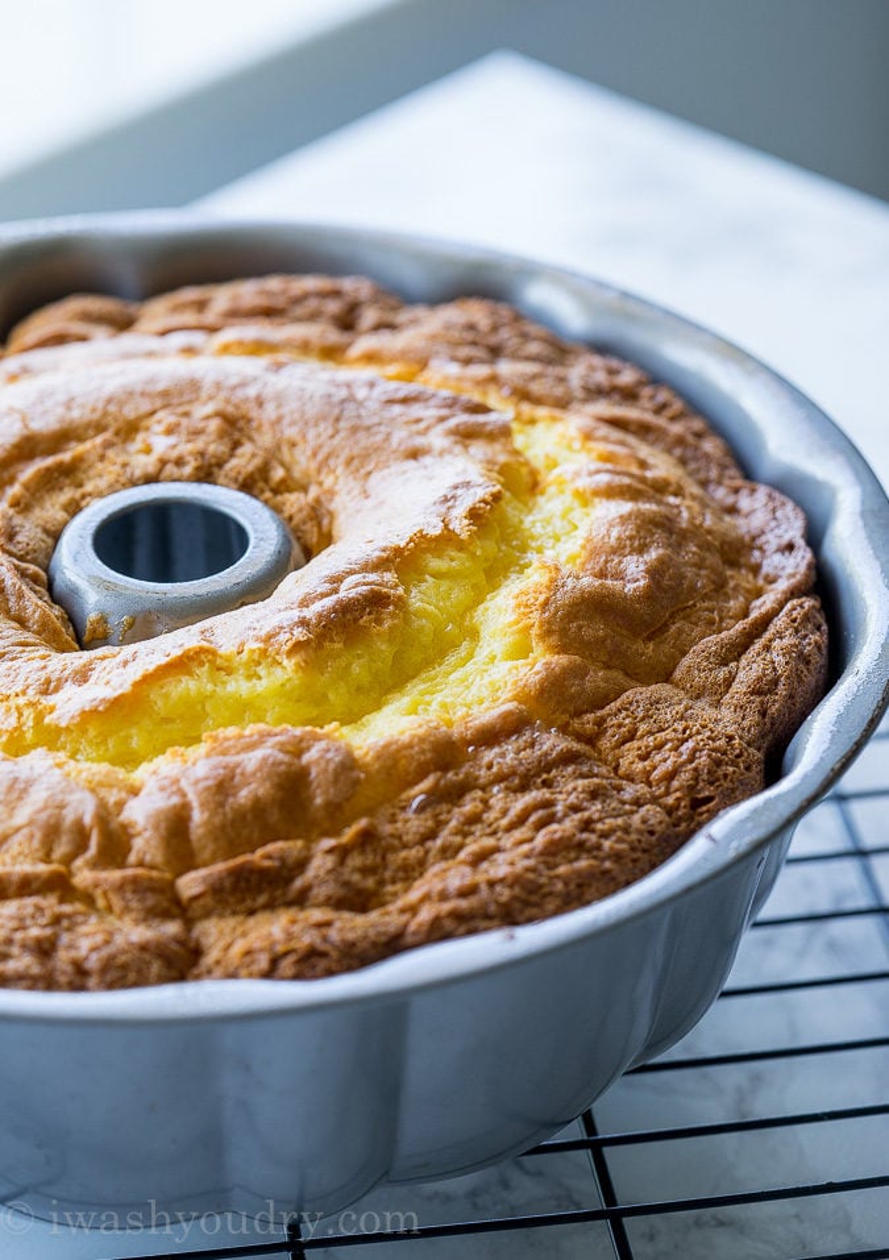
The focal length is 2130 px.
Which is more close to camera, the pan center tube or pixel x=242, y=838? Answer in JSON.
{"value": "pixel x=242, y=838"}
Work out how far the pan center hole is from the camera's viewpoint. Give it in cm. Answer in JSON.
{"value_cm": 49.6}
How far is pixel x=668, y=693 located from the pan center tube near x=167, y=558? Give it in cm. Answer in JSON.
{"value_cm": 12.3}
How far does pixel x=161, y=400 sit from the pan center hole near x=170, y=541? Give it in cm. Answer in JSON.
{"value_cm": 4.0}
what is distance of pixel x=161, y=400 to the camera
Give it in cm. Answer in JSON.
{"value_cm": 51.5}
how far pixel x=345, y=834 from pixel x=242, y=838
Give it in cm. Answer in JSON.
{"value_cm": 2.0}
